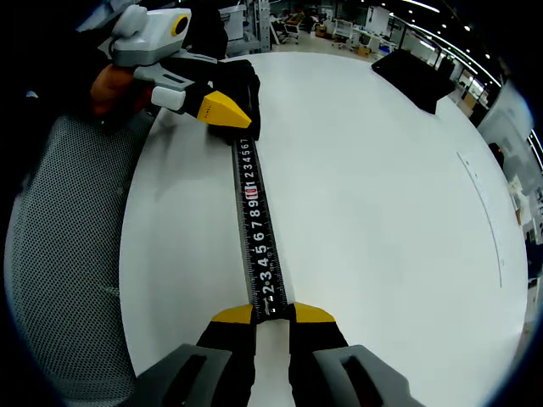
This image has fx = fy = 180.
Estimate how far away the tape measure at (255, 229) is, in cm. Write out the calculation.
Real size ≈ 2.3 cm
Edge pixels: (240, 232), (272, 226)
Size in pixels = sqrt((272 - 240)^2 + (232 - 226)^2) = 33 px
Depth = focal length * real size / size in pixels = 180 * 2.3 / 33 = 12.5 cm
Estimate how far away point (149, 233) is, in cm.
14.8
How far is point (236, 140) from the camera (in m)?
0.18
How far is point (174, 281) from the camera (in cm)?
13.2
